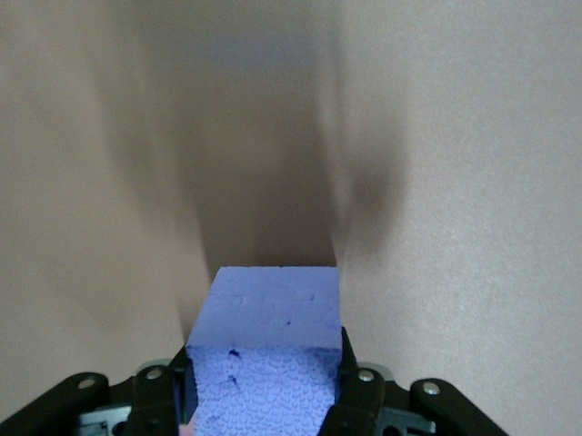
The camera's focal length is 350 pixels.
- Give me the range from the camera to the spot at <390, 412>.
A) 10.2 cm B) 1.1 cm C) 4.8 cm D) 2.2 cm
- A) 10.2 cm
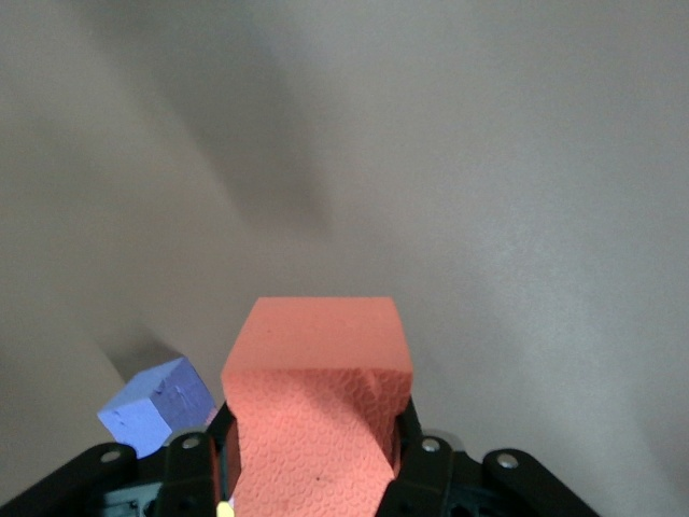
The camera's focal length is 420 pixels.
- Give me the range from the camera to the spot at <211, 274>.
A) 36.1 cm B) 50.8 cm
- A) 36.1 cm
